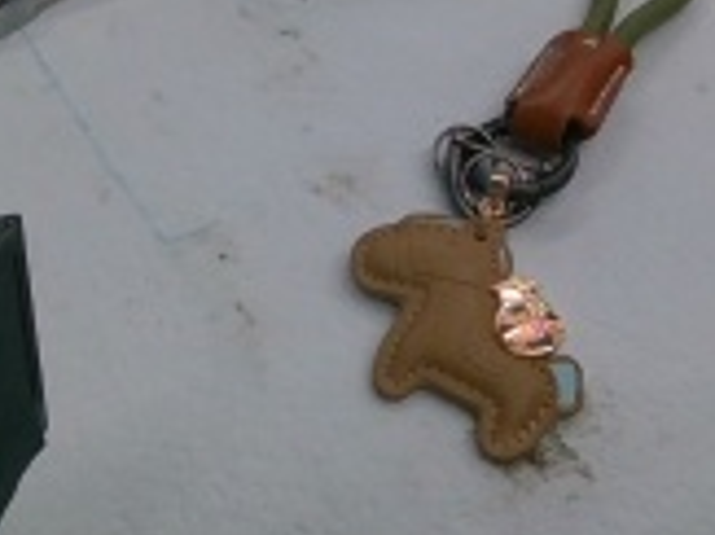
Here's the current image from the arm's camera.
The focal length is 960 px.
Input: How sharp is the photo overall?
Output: The photo is soft and blurry, with little fine detail.
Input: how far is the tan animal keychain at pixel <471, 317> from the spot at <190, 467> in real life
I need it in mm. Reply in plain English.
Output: About 62 millimetres, straight-line.
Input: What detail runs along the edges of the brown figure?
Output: A line of stitching
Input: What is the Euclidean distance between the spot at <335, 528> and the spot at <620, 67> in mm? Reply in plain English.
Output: Around 135 millimetres.
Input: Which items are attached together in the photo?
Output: Animal charm, metal rings, shiny round charm, green cord with leather piece
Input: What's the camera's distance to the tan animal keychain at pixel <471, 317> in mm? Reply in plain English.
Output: Looks like 196 millimetres.
